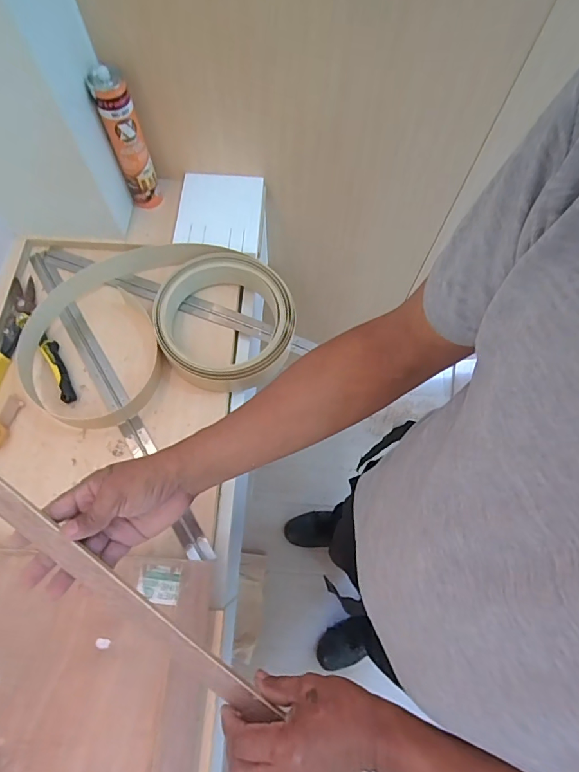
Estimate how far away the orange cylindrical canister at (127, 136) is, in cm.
68.0
